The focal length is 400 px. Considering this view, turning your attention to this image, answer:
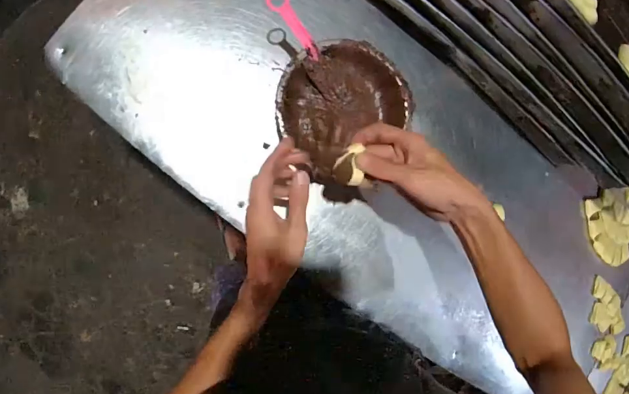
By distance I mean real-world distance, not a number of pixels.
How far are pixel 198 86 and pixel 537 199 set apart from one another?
0.59 meters

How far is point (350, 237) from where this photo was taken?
1.867ft

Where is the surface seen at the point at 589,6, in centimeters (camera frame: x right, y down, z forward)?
(37.2, -24.1, 39.8)

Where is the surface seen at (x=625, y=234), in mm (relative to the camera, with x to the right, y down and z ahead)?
(685, 102, 689)

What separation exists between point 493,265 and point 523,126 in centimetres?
33.4

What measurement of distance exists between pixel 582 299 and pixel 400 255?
0.44 metres

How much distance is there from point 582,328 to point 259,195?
72.3 cm

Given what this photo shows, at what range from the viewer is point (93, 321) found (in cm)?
127.0

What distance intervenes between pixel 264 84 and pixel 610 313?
0.84 m

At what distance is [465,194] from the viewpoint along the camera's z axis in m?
0.41

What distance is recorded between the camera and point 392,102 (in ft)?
1.77

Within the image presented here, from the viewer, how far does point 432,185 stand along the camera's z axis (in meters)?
0.41

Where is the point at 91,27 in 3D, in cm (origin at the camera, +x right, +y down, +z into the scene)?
(-34.2, -25.2, 50.5)

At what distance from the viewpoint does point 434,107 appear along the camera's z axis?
1.981 feet

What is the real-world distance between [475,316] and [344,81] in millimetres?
432

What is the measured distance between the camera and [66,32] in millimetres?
495

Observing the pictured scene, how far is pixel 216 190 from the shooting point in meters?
0.54

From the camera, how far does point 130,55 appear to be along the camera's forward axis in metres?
0.51
